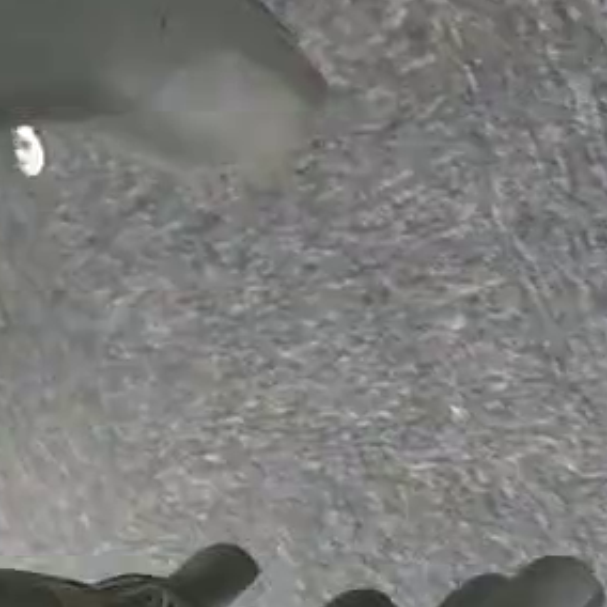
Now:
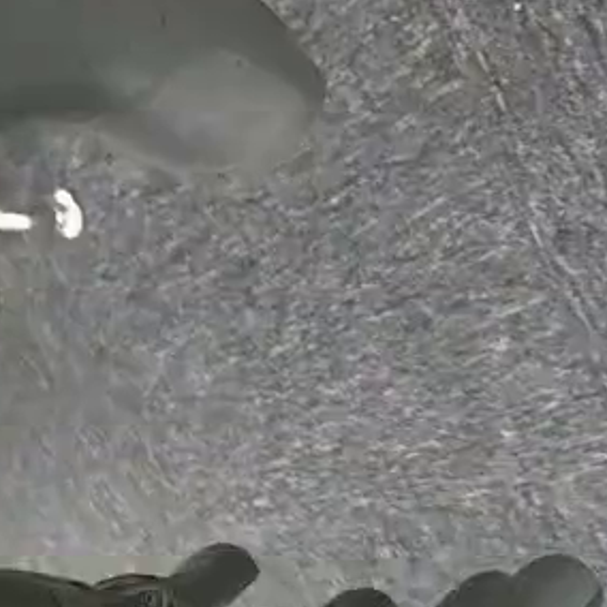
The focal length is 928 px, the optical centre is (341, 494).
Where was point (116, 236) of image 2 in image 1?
[79, 178]
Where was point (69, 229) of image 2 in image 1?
[30, 167]
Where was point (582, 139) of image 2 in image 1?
[549, 127]
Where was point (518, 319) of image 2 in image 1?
[474, 299]
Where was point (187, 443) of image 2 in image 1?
[141, 393]
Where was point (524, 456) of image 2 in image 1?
[472, 433]
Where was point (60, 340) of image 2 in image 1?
[18, 279]
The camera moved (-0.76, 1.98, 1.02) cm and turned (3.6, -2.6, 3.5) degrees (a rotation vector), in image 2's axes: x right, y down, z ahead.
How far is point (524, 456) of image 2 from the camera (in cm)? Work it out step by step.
In image 1: (472, 433)
Lens distortion: small
With the camera's turn undone = (472, 433) rotated by (-3.6, 2.6, -3.5) degrees = (513, 482)
Disparity in y = 482 - 456 = 26 px
Pixels from centre = 482 - 494 = -12 px
Depth = (focal length · move down - pixels from centre · move ahead) / disparity = (928 · 1.98 - (-12) · 1.02) / 26 = (1837.44 - (-12.24)) / 26 = 1849.68 / 26 = 71.1 cm
